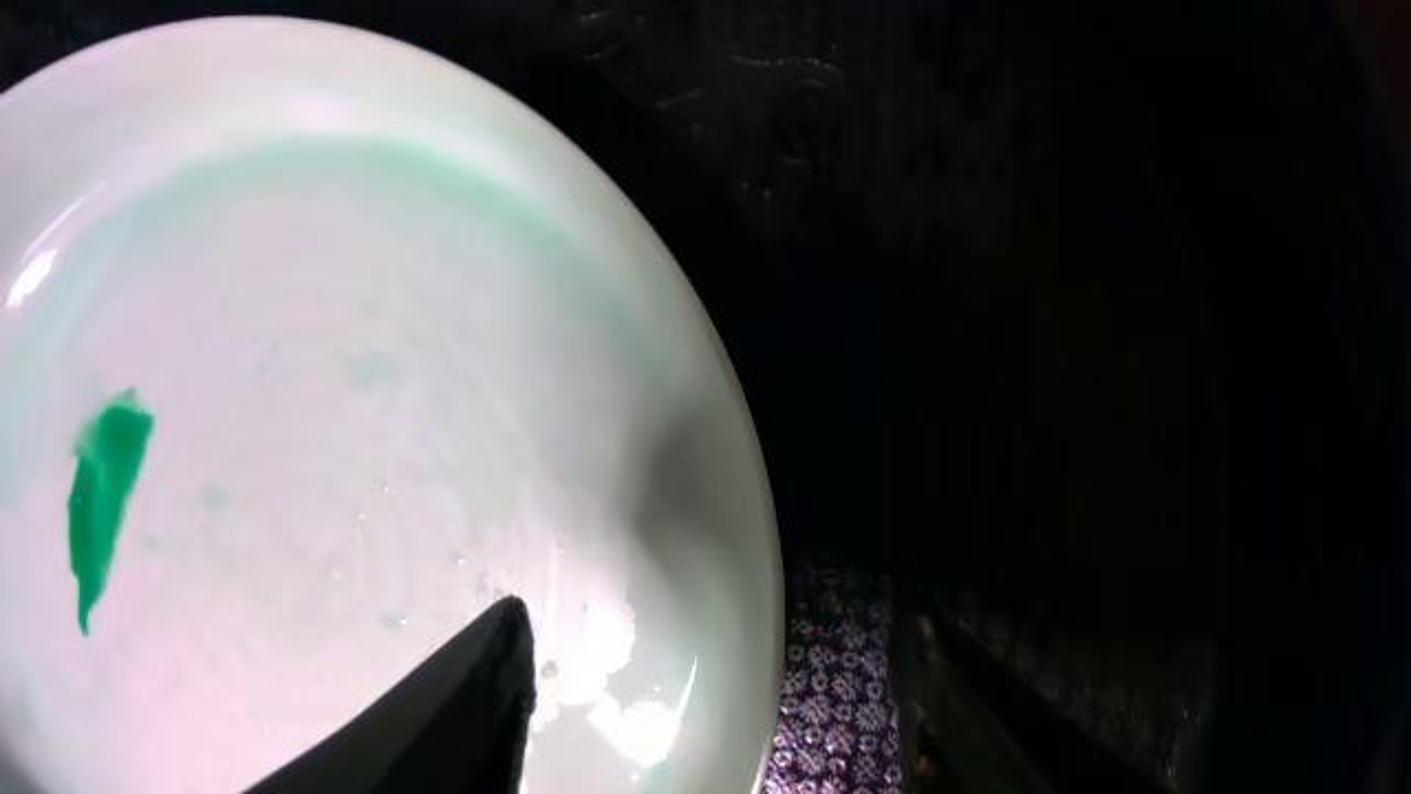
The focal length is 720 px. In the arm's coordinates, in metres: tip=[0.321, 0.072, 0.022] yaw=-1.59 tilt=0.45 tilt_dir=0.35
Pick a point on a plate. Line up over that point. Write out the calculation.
Plate: at (375, 415)
Going straight down, the gripper lands at: (716, 617)
Offset right in the image ≈ -0.059 m
Offset up in the image ≈ 0.031 m
Image right, in the arm's axes = (cos(yaw), sin(yaw)) = (cos(-1.59), sin(-1.59)) = (-0.019, -1.000)
Image up, in the arm's axes = (-sin(yaw), cos(yaw)) = (1.000, -0.019)
Move = offset right × image right + offset up × image up = -0.059 × (-0.019, -1.000) + 0.031 × (1.000, -0.019) = (0.032, 0.058) m
Target = tip + move = (0.321, 0.072) + (0.032, 0.058) = (0.353, 0.130) m
Length of the move = √(0.032² + 0.058²) = 0.066 m
Lined up before the move (within 0.02 m)? 0.066 ≥ 0.02, so no
